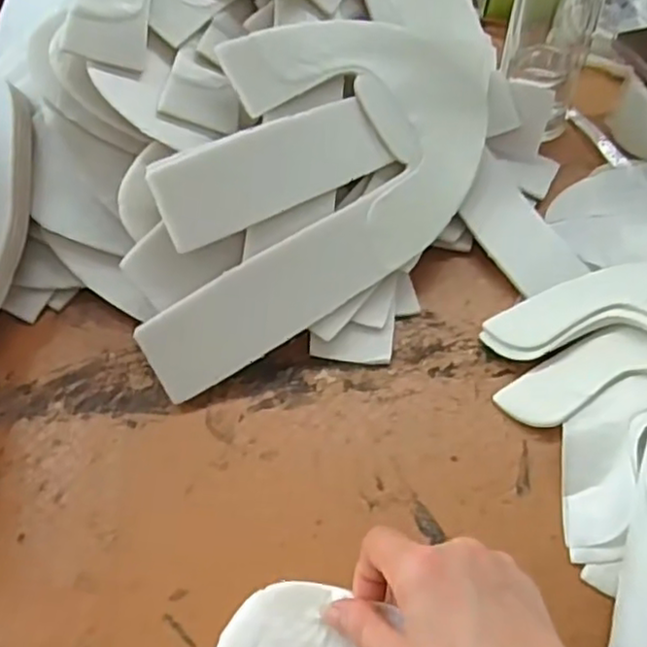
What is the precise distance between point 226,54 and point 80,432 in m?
0.267

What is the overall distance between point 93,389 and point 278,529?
16.2 centimetres

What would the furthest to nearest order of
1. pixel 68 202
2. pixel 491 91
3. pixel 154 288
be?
1. pixel 491 91
2. pixel 68 202
3. pixel 154 288

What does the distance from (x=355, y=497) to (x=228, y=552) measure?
8.0 centimetres

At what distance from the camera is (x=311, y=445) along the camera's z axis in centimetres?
42.6

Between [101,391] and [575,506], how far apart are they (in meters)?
0.308

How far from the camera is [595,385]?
1.410 feet

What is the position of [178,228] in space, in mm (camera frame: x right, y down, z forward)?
(-93, -61, 432)

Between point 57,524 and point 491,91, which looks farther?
point 491,91

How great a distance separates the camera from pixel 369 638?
0.318m

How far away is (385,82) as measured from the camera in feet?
1.630

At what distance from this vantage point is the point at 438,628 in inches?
11.04

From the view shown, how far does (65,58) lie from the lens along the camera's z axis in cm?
44.9

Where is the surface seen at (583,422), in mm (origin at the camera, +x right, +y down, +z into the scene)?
(161, 61, 418)

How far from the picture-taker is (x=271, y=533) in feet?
1.290

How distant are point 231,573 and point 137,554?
5.6 cm

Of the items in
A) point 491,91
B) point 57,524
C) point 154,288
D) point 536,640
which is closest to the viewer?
point 536,640

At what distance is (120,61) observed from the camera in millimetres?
454

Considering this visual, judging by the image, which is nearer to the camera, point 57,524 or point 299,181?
point 57,524

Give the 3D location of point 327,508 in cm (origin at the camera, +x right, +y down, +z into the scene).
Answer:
(0.3, 11.0, 40.0)

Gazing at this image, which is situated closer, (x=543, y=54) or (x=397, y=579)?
(x=397, y=579)

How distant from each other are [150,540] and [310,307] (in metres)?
0.177

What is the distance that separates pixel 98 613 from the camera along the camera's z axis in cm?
36.7
